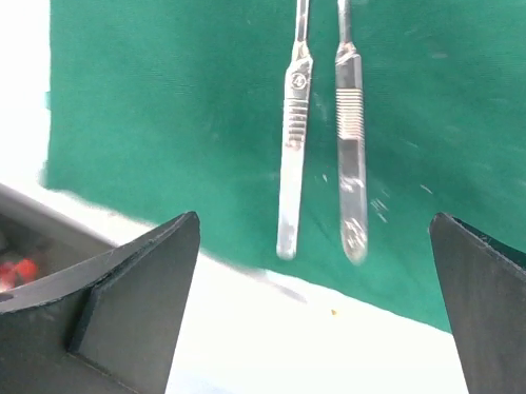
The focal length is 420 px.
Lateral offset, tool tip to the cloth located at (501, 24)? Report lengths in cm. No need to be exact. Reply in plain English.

I need to move sideways to line up with the cloth located at (501, 24), and the move is 6 centimetres right.

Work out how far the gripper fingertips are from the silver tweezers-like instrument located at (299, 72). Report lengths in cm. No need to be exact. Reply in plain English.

Measured from the fingertips, the silver tweezers-like instrument located at (299, 72) is 6 centimetres away.

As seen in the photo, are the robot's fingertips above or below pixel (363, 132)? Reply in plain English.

In the photo, the robot's fingertips are below pixel (363, 132).

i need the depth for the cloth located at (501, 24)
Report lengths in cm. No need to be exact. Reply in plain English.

The range from the camera to the cloth located at (501, 24) is 14 centimetres.

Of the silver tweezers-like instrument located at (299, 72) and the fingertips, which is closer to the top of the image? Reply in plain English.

The silver tweezers-like instrument located at (299, 72) is nearer the top of the image than the fingertips.

